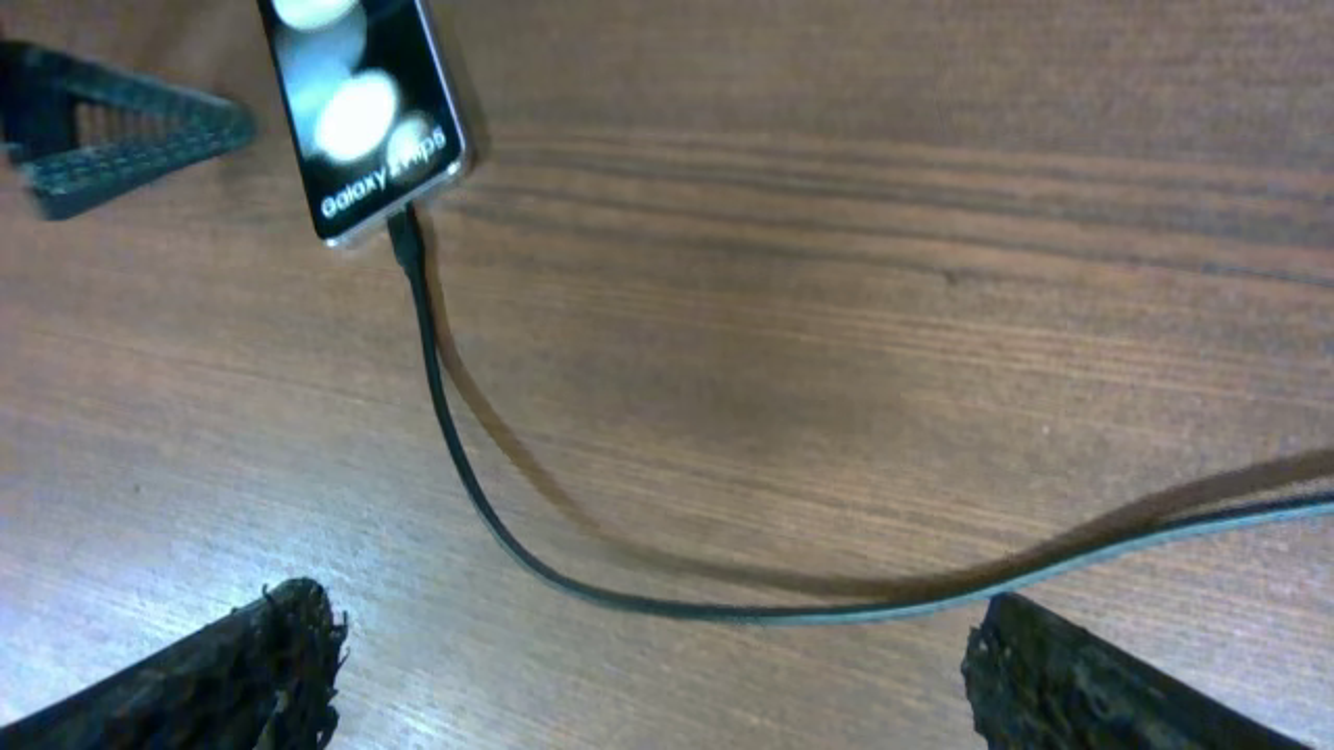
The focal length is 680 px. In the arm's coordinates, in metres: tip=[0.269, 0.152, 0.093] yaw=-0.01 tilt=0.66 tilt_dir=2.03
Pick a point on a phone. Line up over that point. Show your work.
Phone: at (367, 96)
Going straight down, the gripper lands at: (783, 549)
Offset right in the picture ~ -0.155 m
Offset up in the picture ~ 0.164 m
Picture right, in the arm's axes = (cos(yaw), sin(yaw)) = (cos(-0.01), sin(-0.01)) = (1.000, -0.010)
Picture up, in the arm's axes = (-sin(yaw), cos(yaw)) = (0.010, 1.000)
Move = offset right * picture right + offset up * picture up = -0.155 * (1.000, -0.010) + 0.164 * (0.010, 1.000) = (-0.153, 0.166) m
Goal = tip + move = (0.269, 0.152) + (-0.153, 0.166) = (0.116, 0.318) m
Distance to move = sqrt((-0.153)**2 + 0.166**2) = 0.226 m
Lined up already (within 0.02 m)? 0.226 >= 0.02, so no
